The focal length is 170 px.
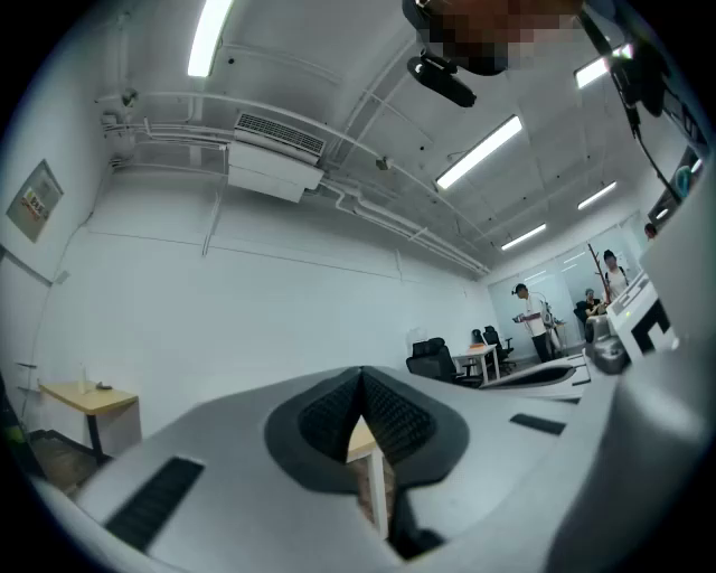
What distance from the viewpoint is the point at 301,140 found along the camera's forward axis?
44.48 inches

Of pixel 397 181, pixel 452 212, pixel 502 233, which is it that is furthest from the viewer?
pixel 502 233

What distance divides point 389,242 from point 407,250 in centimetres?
42.3

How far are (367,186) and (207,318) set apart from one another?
2.072 meters

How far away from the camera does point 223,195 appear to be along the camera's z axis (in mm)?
1343

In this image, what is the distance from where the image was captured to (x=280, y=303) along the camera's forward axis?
139.4cm

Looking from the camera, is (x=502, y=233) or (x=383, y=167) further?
(x=502, y=233)

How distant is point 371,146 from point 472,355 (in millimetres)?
3264

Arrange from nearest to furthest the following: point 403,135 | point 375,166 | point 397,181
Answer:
point 403,135, point 375,166, point 397,181

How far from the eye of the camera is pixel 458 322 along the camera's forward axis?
3.048 m

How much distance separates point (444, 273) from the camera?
3.365 m

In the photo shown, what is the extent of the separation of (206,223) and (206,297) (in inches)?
27.51

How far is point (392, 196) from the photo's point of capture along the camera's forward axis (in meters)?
2.054

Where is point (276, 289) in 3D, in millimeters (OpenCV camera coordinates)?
(-728, 19, 1413)

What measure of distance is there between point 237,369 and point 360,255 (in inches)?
69.46

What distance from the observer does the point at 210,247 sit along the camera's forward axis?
117.0cm

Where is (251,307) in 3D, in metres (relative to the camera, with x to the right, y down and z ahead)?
(-0.882, 0.165, 1.244)

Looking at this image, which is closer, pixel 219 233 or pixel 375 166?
pixel 219 233

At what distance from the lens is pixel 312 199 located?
1.990 m

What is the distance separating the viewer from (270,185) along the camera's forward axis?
4.513 ft

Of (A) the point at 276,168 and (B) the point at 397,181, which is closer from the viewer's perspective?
(A) the point at 276,168

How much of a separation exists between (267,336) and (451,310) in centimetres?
310.6

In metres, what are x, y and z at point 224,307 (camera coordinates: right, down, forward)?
(-1.058, 0.158, 1.121)
